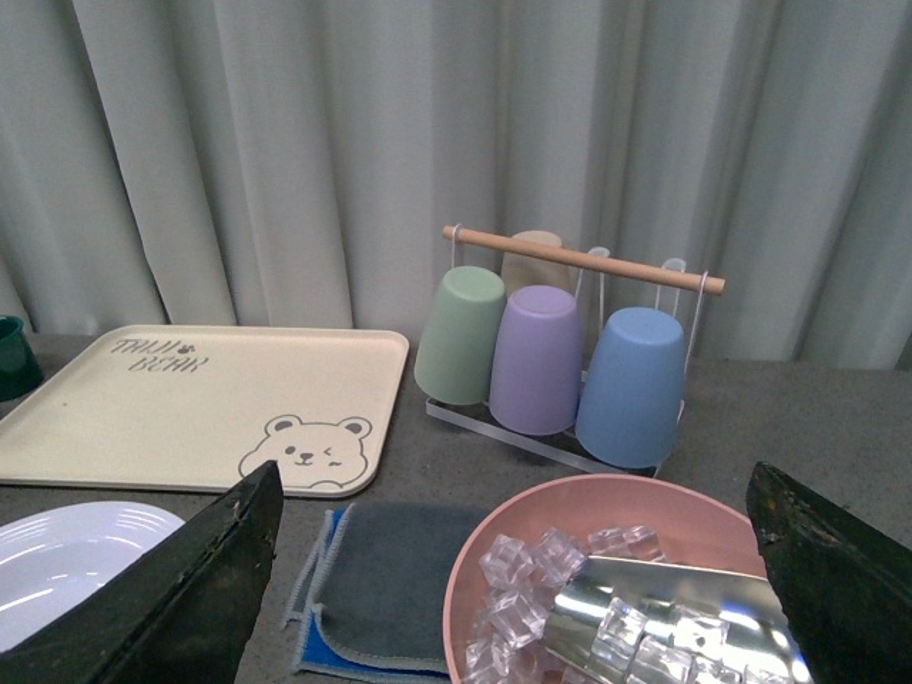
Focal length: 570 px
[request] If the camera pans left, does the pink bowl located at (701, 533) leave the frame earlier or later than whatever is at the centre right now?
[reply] Earlier
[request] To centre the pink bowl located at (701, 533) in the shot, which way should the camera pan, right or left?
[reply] Right
